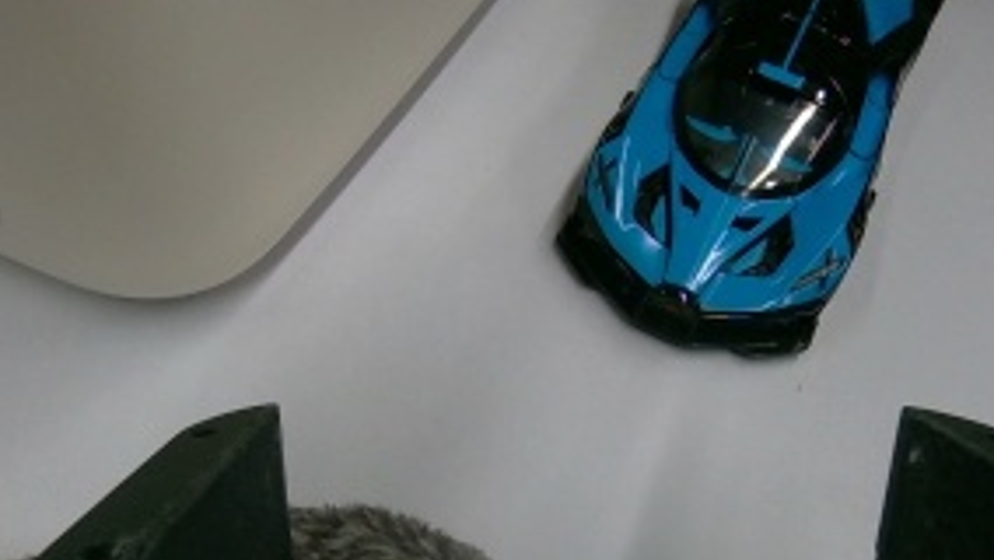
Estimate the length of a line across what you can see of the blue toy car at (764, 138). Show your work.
Real size: about 6.2 cm
Opposite edges: (640, 86), (869, 183)
Size in pixels = sqrt((869 - 640)^2 + (183 - 86)^2) = 249 px
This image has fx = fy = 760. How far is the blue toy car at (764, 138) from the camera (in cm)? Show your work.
Depth = focal length * real size / size in pixels = 760 * 6.2 / 249 = 18.9 cm
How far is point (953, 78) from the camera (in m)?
0.25
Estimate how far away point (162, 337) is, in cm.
17.1
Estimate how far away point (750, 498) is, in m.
0.17
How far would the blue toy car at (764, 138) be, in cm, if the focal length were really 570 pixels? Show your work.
Depth = focal length * real size / size in pixels = 570 * 6.2 / 249 = 14.2 cm
